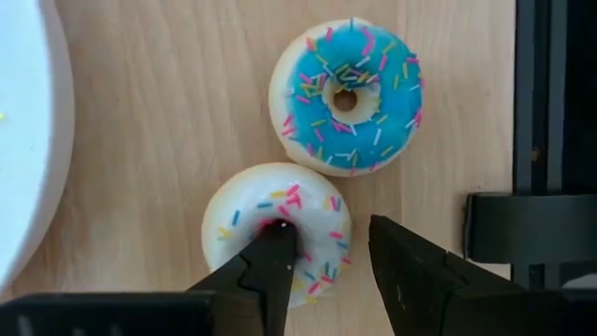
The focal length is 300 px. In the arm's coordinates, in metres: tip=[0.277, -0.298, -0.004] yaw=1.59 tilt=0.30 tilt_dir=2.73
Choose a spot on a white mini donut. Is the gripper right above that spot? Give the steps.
White mini donut: at (322, 224)
Going straight down, the gripper lands at: (328, 223)
Offset right in the image ≈ -0.005 m
Offset up in the image ≈ 0.003 m
Image right, in the arm's axes = (cos(yaw), sin(yaw)) = (cos(1.59), sin(1.59)) = (-0.019, 1.000)
Image up, in the arm's axes = (-sin(yaw), cos(yaw)) = (-1.000, -0.019)
Move = offset right × image right + offset up × image up = -0.005 × (-0.019, 1.000) + 0.003 × (-1.000, -0.019) = (-0.003, -0.005) m
Target = tip + move = (0.277, -0.298) + (-0.003, -0.005) = (0.274, -0.303) m
Length of the move = √((-0.003)² + (-0.005)²) = 0.006 m
Lined up (within 0.02 m)? 0.006 < 0.02, so yes
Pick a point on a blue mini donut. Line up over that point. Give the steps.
Blue mini donut: at (345, 93)
Going straight down, the gripper lands at: (328, 223)
Offset right in the image ≈ 0.005 m
Offset up in the image ≈ 0.045 m
Image right, in the arm's axes = (cos(yaw), sin(yaw)) = (cos(1.59), sin(1.59)) = (-0.019, 1.000)
Image up, in the arm's axes = (-sin(yaw), cos(yaw)) = (-1.000, -0.019)
Move = offset right × image right + offset up × image up = 0.005 × (-0.019, 1.000) + 0.045 × (-1.000, -0.019) = (-0.045, 0.004) m
Target = tip + move = (0.277, -0.298) + (-0.045, 0.004) = (0.232, -0.294) m
Length of the move = √((-0.045)² + 0.004²) = 0.045 m
Already lined up (within 0.02 m)? 0.045 ≥ 0.02, so no
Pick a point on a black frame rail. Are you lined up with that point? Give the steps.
Black frame rail: at (550, 112)
Going straight down, the gripper lands at: (328, 223)
Offset right in the image ≈ 0.087 m
Offset up in the image ≈ 0.040 m
Image right, in the arm's axes = (cos(yaw), sin(yaw)) = (cos(1.59), sin(1.59)) = (-0.019, 1.000)
Image up, in the arm's axes = (-sin(yaw), cos(yaw)) = (-1.000, -0.019)
Move = offset right × image right + offset up × image up = 0.087 × (-0.019, 1.000) + 0.040 × (-1.000, -0.019) = (-0.042, 0.086) m
Target = tip + move = (0.277, -0.298) + (-0.042, 0.086) = (0.235, -0.212) m
Length of the move = √((-0.042)² + 0.086²) = 0.096 m
Lined up (within 0.02 m)? 0.096 ≥ 0.02, so no
